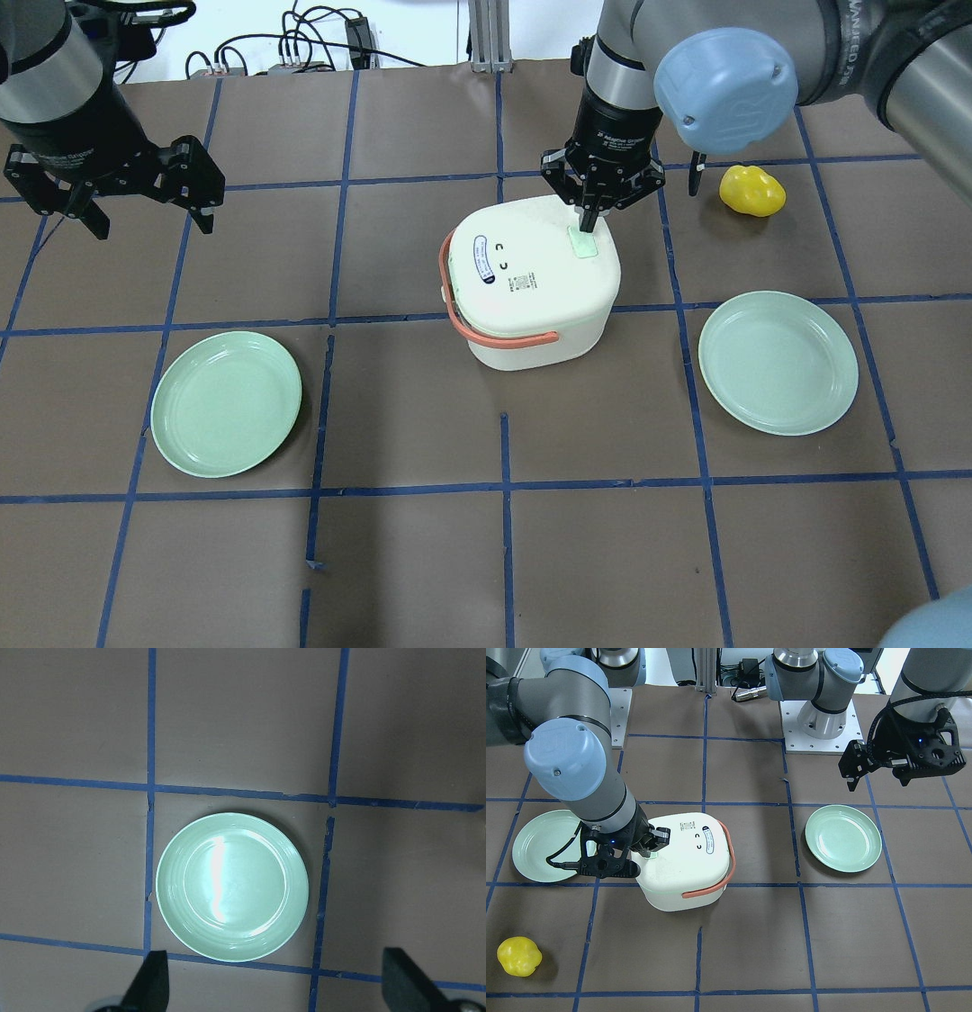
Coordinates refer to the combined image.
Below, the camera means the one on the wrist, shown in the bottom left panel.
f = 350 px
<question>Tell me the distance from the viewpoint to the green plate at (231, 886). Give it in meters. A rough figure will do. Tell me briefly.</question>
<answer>From where the picture was taken, the green plate at (231, 886) is about 0.48 m away.</answer>
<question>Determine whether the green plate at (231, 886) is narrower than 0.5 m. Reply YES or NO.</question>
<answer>YES</answer>
